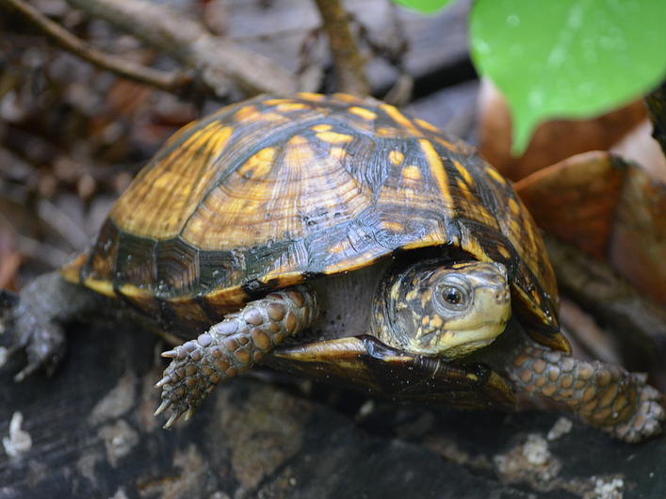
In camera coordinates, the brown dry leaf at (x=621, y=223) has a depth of 387 mm.
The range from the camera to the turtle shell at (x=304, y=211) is 306 mm.
